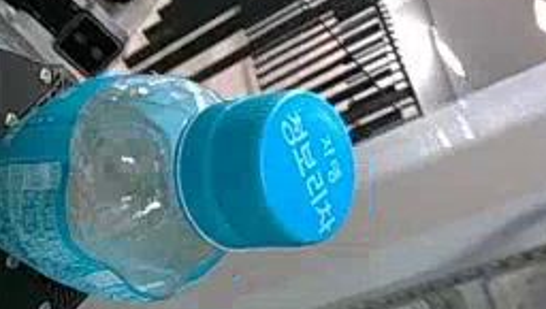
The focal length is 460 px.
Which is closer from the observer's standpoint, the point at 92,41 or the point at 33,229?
the point at 33,229

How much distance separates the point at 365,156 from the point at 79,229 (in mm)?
184

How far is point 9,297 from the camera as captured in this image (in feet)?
0.41

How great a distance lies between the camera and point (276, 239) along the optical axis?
9.2cm

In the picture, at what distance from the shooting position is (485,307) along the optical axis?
11.84 inches

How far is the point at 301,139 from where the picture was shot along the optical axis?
0.298 feet

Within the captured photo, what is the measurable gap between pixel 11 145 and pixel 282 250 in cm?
18.3

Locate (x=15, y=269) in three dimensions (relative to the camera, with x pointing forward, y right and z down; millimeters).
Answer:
(126, -73, 33)

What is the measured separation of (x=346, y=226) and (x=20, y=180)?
0.19m

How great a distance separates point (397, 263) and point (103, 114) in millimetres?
217

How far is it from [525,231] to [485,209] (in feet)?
0.10

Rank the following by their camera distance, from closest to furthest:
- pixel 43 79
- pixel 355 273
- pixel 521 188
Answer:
pixel 43 79 → pixel 521 188 → pixel 355 273

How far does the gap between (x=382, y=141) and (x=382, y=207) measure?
0.04m

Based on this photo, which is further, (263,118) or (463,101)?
(463,101)

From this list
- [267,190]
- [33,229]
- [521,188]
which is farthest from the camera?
[521,188]

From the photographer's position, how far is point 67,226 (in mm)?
103

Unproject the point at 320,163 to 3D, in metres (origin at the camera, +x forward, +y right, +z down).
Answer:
(0.094, 0.009, 0.002)

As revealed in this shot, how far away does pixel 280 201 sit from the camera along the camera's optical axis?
0.09m

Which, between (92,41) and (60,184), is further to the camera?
(92,41)

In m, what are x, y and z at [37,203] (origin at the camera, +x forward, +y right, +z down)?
(0.107, -0.056, 0.012)

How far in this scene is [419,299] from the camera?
0.30m

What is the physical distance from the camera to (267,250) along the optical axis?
274mm

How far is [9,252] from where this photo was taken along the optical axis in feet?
0.39
